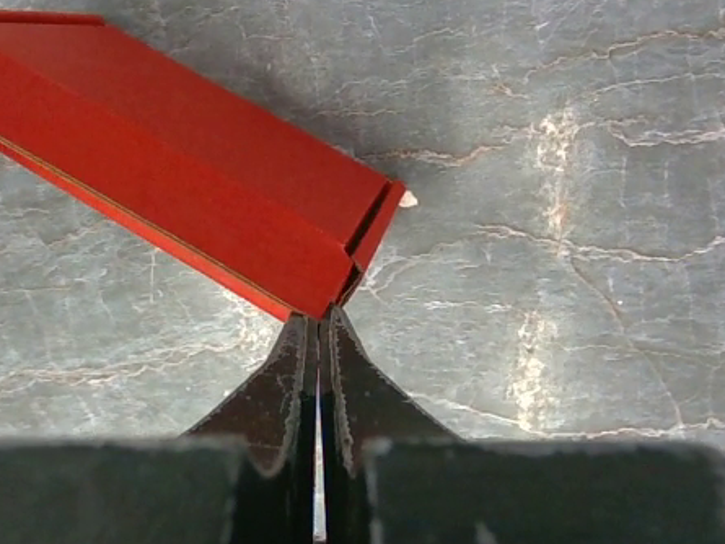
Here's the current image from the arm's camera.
(1) I'd like the distance from the camera to the surface at x=409, y=96. Answer in millimeters. Number only.
Solution: 217
(2) Need to know the nearer one: the surface at x=672, y=33 or the surface at x=235, y=370.
Solution: surface at x=672, y=33
(3) The surface at x=487, y=352 — depth (millimeters)? Number only.
Solution: 240
(4) is the surface at x=709, y=254 closer than 100 mm to the camera
Solution: no
